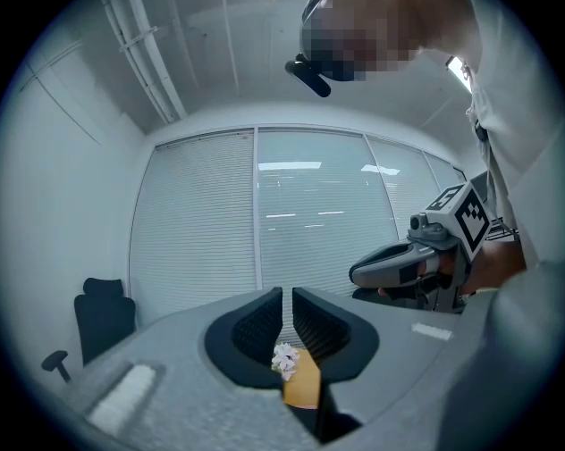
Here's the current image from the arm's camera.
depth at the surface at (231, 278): 0.768 m
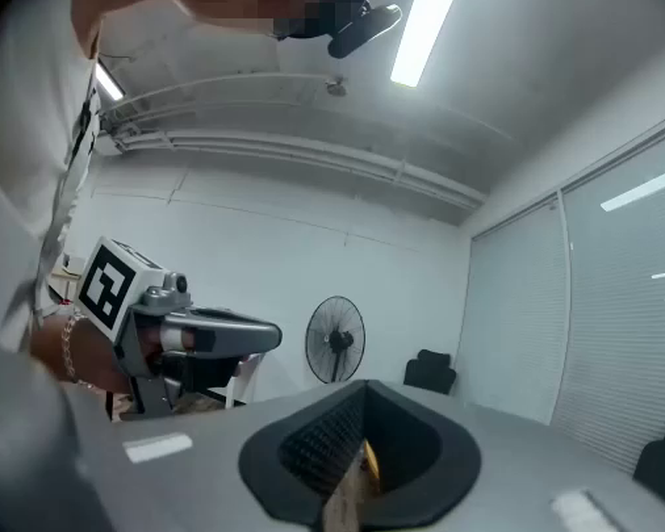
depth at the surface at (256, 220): 2.286 m
